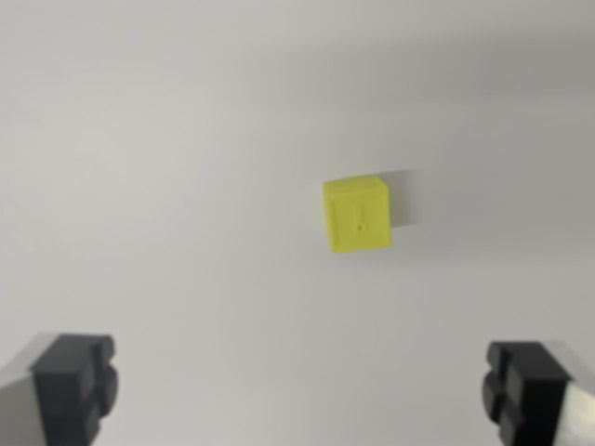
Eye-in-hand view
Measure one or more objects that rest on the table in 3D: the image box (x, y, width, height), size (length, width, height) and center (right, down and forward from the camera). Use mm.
- yellow cube: [324, 177, 68, 76]; [60, 56, 49]; [53, -10, 429] mm

